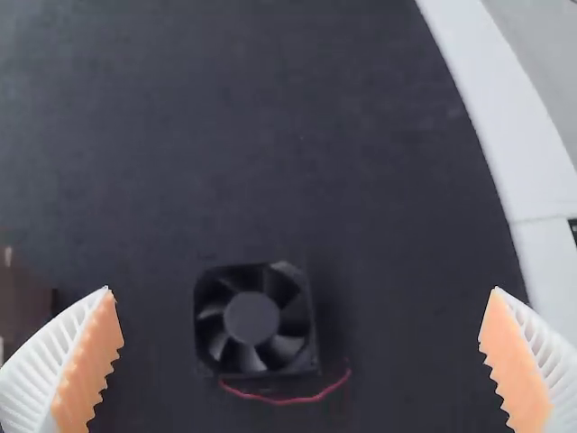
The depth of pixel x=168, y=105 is 51.4 cm.
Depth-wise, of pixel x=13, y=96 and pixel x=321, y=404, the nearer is pixel x=321, y=404.
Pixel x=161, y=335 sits 39.0 cm from the camera.
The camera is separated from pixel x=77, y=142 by 48.9 cm.
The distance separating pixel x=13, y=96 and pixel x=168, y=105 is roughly 24.0 cm.
